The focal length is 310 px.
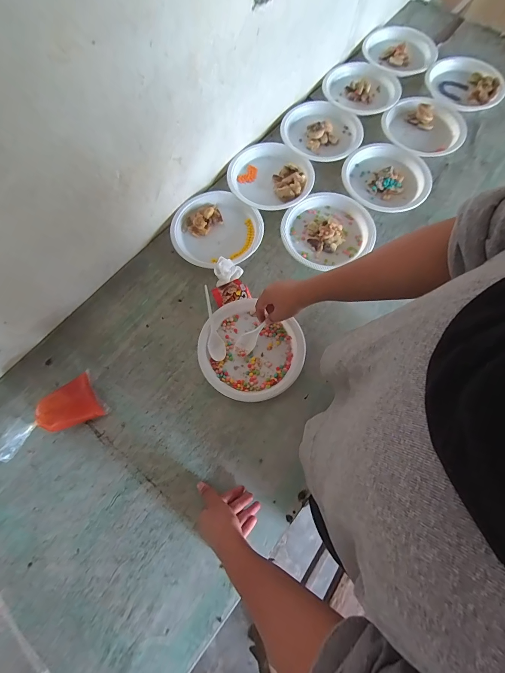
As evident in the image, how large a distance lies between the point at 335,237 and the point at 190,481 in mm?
578

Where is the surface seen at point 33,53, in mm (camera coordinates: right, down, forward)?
(-248, -320, 351)

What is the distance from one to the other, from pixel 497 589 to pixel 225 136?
0.822 metres

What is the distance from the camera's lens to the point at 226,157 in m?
0.756

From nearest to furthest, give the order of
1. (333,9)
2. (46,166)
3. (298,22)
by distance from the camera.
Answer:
(46,166) → (298,22) → (333,9)

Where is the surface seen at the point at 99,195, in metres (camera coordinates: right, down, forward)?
(-0.264, -0.244, 0.536)

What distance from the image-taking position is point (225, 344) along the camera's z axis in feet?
2.060

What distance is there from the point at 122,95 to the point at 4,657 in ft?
2.796

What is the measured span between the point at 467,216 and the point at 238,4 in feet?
1.734

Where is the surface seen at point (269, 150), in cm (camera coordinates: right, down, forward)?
(4.3, -47.0, 78.1)

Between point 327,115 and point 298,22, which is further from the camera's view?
point 327,115

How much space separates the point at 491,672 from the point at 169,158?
73.3cm

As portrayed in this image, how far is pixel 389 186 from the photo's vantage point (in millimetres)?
745

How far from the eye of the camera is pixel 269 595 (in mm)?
378

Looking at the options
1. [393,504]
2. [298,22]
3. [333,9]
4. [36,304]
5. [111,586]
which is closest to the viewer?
[393,504]

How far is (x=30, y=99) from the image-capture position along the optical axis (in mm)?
378

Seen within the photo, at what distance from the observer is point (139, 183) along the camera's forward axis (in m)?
0.583

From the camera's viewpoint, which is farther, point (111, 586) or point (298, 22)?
point (298, 22)

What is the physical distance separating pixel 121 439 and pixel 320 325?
1.458 ft

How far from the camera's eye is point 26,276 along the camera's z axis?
51.8 centimetres

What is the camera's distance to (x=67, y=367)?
62.2cm

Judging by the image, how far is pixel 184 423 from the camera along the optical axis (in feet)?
1.908

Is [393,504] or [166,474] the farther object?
[166,474]
